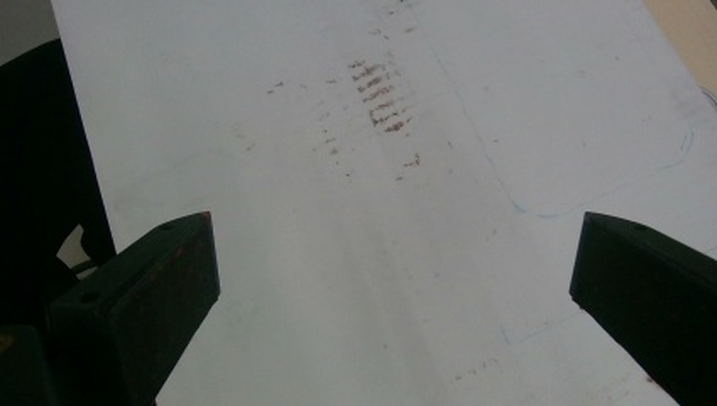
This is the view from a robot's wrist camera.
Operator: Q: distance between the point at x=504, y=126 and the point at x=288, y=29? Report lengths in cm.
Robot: Somewhere around 21 cm.
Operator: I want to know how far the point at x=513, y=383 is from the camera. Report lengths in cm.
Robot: Roughly 27 cm.
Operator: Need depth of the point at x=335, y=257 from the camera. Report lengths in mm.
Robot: 283 mm.
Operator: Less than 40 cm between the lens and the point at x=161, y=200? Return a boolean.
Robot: True
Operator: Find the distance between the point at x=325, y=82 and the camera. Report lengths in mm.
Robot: Estimated at 314 mm.
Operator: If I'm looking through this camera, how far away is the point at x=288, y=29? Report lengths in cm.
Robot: 32 cm, roughly.
